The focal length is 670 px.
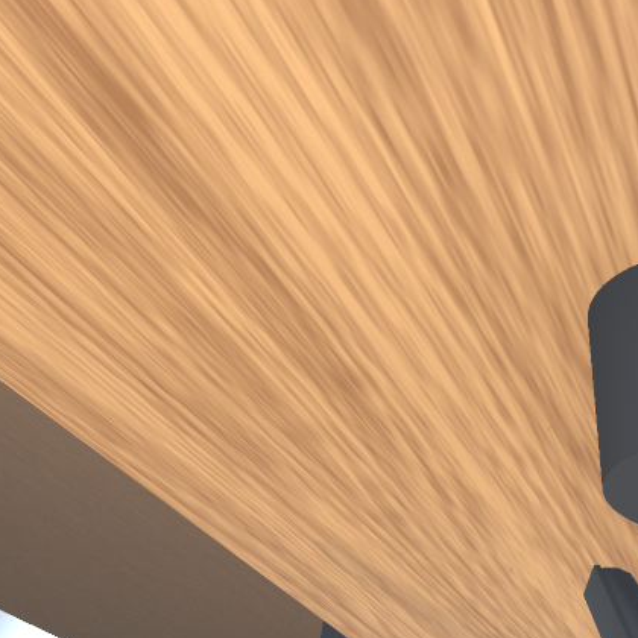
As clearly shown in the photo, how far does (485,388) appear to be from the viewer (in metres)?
0.127

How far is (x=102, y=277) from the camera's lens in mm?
123

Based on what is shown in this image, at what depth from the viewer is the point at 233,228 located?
107 millimetres

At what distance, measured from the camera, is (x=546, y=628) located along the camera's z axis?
221mm

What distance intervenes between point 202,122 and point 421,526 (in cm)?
12.8

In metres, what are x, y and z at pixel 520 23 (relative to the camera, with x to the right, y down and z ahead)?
(0.022, -0.032, 0.073)

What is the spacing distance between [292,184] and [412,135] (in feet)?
0.064

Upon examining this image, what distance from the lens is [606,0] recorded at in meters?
0.070

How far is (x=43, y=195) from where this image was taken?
0.109 metres

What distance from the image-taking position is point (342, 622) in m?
0.262

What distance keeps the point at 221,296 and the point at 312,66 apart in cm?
5.0

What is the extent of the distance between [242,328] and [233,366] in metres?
0.014

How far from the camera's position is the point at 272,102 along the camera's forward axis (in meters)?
0.087

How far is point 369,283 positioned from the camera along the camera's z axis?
111 mm

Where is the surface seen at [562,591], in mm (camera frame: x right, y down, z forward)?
(69, 77, 195)

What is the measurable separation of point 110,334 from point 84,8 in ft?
0.235

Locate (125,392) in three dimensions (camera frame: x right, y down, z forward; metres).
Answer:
(-0.045, 0.017, 0.155)
